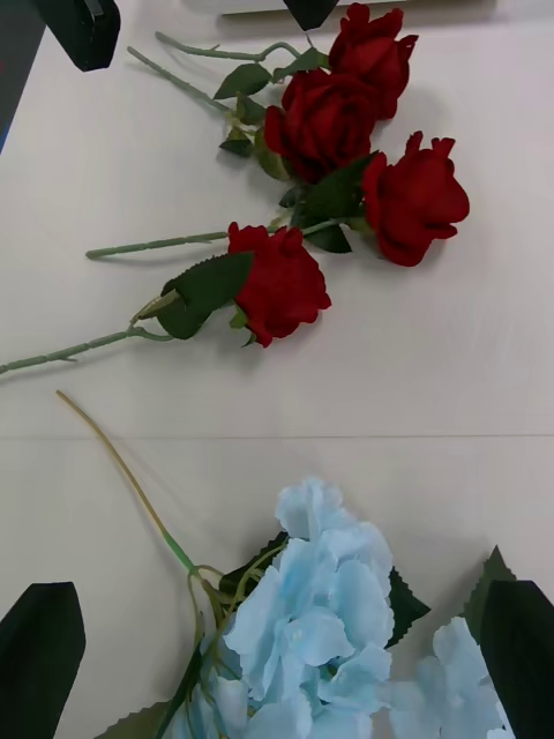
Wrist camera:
Please determine how far apart the surface at x=197, y=39 and the surface at x=176, y=97 are.
Around 3.8 inches.

Depth estimate for the surface at x=141, y=433, please.
I'd estimate 12.8 inches.

Which is closest to the camera between the surface at x=176, y=97 and the surface at x=449, y=372?
That's the surface at x=449, y=372.

Estimate depth: the surface at x=149, y=536.
Looks like 11.6 inches.

Of the two, the surface at x=197, y=39 and the surface at x=357, y=591, which is closest to the camera?
It's the surface at x=357, y=591.

